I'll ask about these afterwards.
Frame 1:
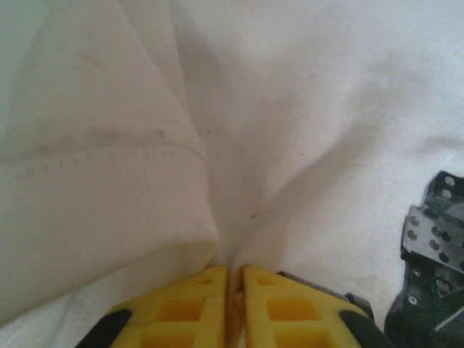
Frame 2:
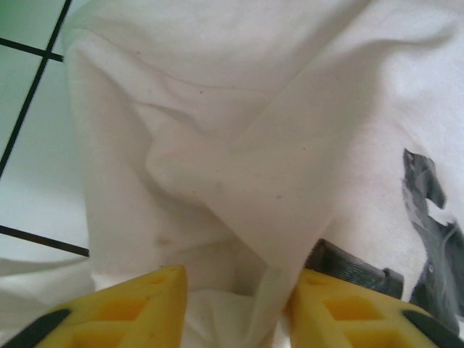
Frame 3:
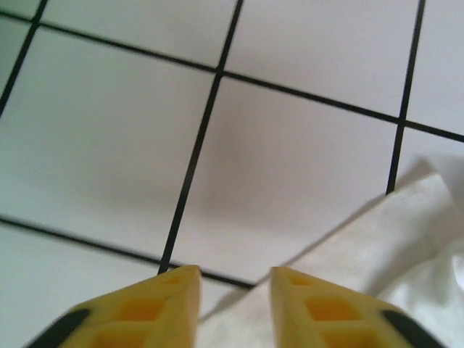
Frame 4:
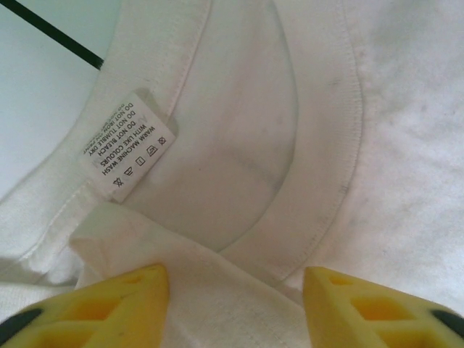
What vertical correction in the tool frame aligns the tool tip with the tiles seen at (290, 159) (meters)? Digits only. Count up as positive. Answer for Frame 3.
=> 0.015
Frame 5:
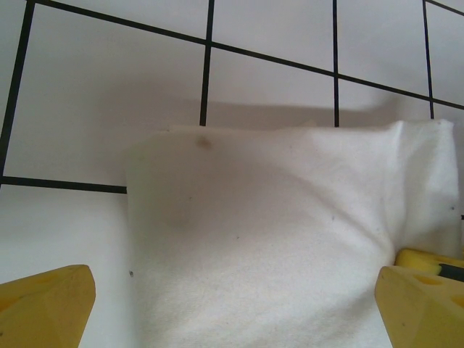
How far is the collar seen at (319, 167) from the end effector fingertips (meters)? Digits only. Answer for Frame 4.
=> 0.050
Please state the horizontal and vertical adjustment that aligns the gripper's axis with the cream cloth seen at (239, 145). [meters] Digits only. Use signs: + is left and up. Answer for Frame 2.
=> -0.003, 0.022
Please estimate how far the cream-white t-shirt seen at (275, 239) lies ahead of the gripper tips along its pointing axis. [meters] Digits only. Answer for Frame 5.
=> 0.062
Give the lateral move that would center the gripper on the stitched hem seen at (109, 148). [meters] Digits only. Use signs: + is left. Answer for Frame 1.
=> 0.032
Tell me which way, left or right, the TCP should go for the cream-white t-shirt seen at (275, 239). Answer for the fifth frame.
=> right
